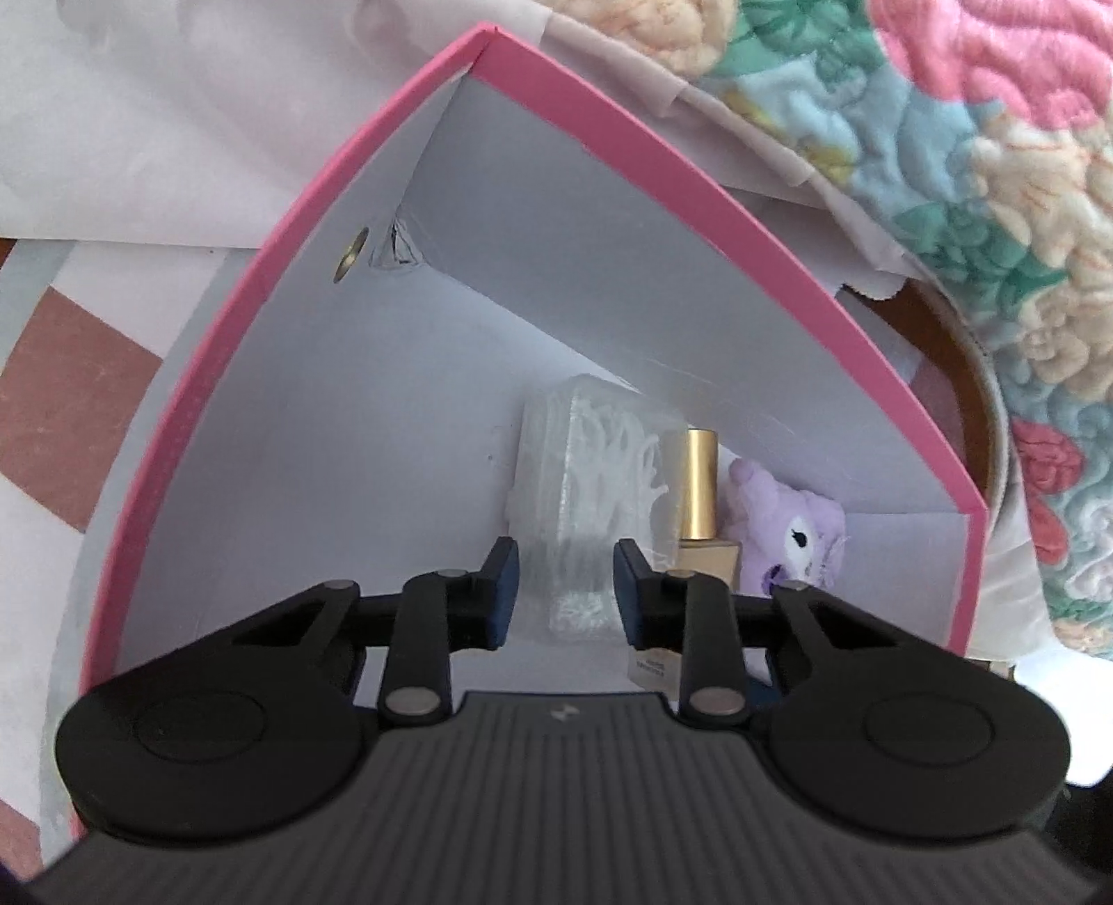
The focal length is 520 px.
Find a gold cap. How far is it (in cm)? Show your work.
Location: (701, 463)
Opposite edges: (698, 540), (700, 429)
Size in the image = sqrt((700 - 698)**2 + (540 - 429)**2) = 111 px
Actual size ~ 4.4 cm
Distance from the camera = focal length * actual size / size in the image = 520 * 4.4 / 111 = 20.6 cm
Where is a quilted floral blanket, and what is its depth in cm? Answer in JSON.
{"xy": [948, 133], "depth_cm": 9.7}
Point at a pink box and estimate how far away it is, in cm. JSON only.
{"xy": [338, 429], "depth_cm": 16.2}
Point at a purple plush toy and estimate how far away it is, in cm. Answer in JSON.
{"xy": [790, 532], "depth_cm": 20.5}
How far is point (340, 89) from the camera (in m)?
0.119
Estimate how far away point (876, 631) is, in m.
0.072
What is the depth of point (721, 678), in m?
0.065
